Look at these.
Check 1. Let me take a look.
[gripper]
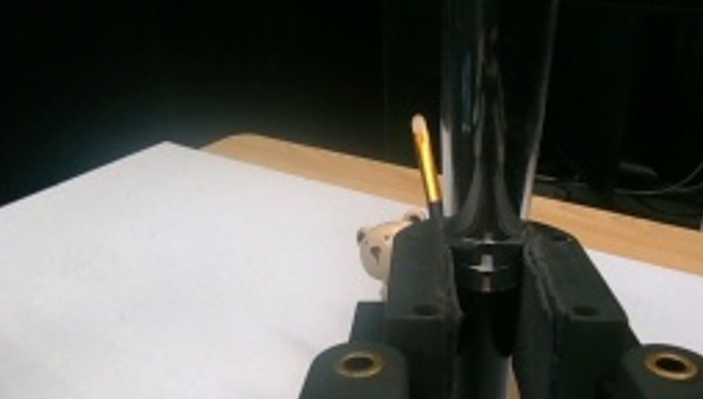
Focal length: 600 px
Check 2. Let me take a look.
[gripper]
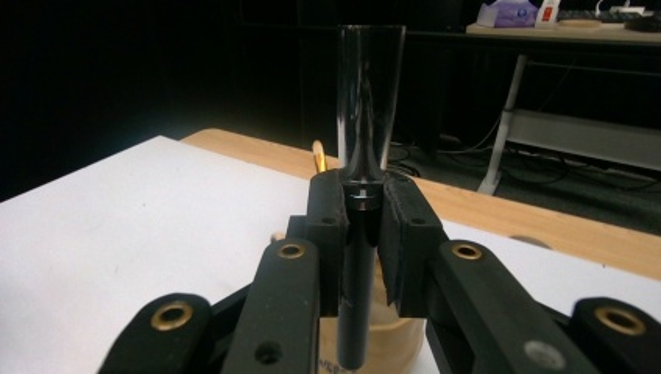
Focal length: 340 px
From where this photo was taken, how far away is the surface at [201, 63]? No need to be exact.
I'd say 1214 millimetres.
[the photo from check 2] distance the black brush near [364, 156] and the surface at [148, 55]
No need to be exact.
~1178 millimetres
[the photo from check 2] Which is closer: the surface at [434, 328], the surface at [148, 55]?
The surface at [434, 328] is nearer the lens.
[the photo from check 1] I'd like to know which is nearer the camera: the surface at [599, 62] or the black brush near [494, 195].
The black brush near [494, 195].
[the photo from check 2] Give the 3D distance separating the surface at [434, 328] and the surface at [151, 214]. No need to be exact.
I get 371 millimetres.
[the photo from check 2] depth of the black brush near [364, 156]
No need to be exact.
It's roughly 91 millimetres from the lens.
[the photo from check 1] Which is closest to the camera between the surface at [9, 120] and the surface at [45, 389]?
The surface at [45, 389] is closest.
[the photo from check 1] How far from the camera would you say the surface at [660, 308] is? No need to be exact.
Estimated at 326 millimetres.
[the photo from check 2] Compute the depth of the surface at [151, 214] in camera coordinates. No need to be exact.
The surface at [151, 214] sits about 373 millimetres away.
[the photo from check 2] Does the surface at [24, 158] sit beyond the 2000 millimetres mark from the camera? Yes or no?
No
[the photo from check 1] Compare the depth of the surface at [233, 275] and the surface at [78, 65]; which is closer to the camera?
The surface at [233, 275], it seems.
